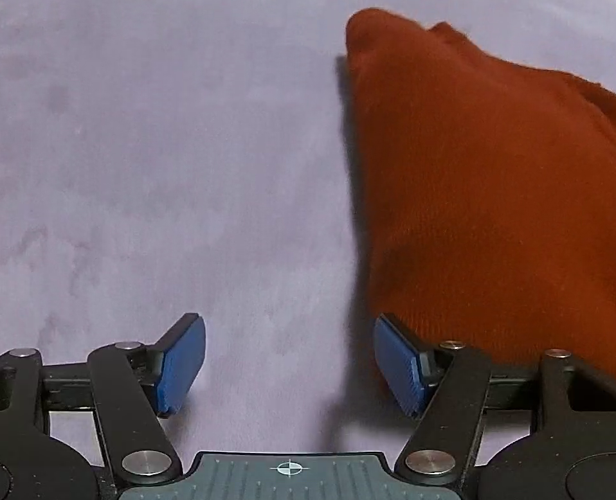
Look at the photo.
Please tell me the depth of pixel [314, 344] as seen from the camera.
8.5 inches
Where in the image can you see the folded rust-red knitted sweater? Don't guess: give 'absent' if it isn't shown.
[525, 195]
